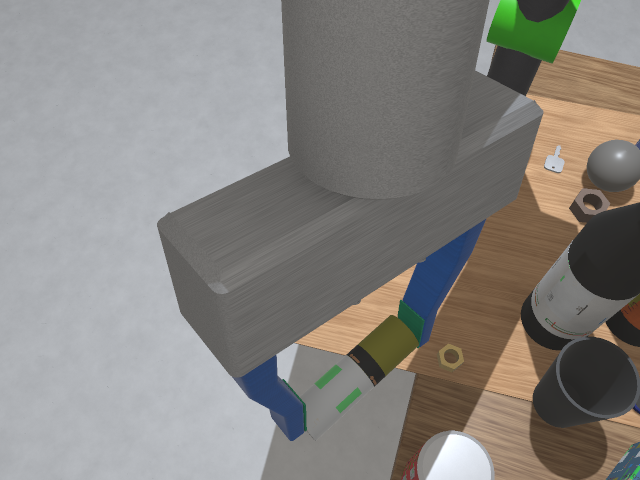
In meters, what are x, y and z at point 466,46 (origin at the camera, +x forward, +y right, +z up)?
(0.150, 0.037, 0.049)

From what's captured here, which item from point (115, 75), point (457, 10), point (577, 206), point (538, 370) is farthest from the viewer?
point (115, 75)

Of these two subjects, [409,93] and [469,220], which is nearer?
[409,93]

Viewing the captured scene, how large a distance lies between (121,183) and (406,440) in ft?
4.948

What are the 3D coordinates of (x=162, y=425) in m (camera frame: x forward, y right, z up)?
(1.540, -0.409, -0.482)

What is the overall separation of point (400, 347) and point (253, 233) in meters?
0.146

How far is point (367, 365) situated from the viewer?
0.287 meters

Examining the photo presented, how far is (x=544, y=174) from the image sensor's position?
79.4 cm

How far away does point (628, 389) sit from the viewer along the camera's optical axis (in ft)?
1.855

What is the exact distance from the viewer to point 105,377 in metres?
1.599

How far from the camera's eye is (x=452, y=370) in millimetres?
660

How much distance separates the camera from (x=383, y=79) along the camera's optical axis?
0.148 m

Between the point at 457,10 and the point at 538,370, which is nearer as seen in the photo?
the point at 457,10

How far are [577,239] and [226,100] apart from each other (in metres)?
1.681

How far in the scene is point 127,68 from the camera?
2.128 m

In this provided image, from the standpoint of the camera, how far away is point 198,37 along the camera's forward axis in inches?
86.69

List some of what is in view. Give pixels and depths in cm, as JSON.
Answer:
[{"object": "ball", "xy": [614, 165], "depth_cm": 73.0}]

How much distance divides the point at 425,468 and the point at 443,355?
0.176 meters
